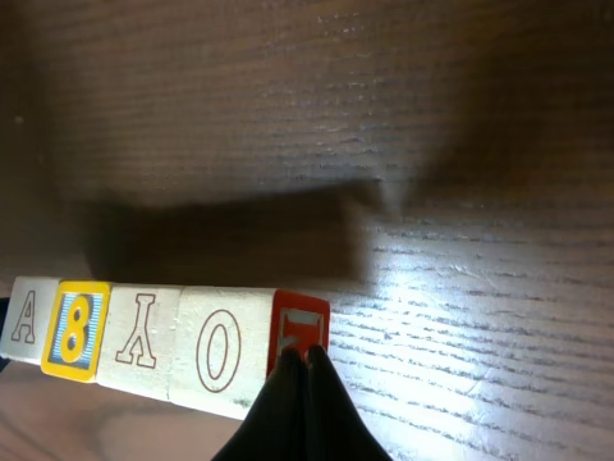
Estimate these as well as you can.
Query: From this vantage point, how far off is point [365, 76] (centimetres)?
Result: 11.5
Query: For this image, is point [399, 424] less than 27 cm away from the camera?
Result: Yes.
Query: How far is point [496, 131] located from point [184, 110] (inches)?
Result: 3.8
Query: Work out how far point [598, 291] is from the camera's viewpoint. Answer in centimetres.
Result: 10.9
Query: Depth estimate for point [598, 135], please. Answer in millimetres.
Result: 100
